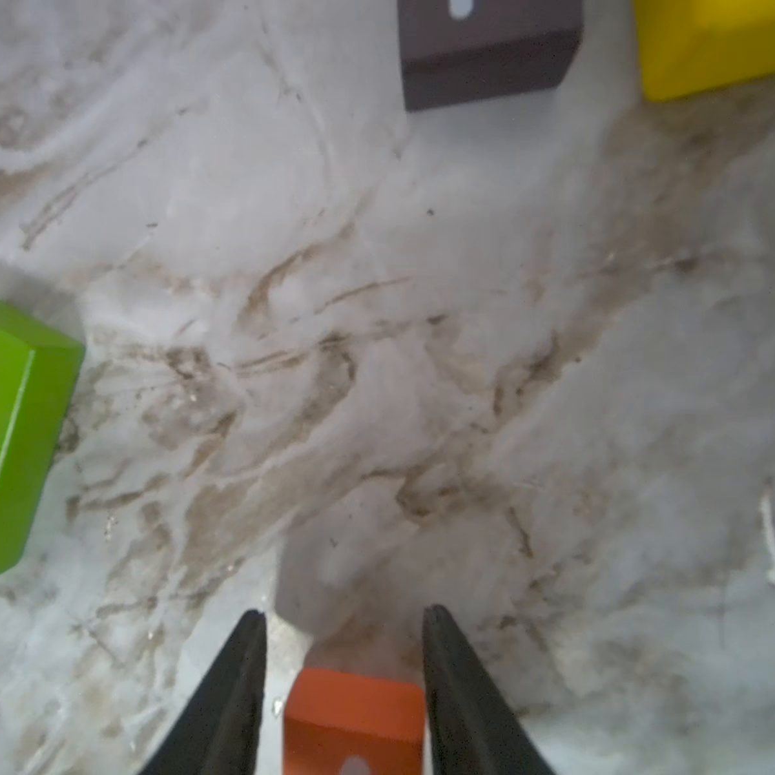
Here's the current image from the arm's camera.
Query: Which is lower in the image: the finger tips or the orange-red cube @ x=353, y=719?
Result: the orange-red cube @ x=353, y=719
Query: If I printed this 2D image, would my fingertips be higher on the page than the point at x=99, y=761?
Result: yes
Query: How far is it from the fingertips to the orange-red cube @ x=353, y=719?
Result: 1.6 cm
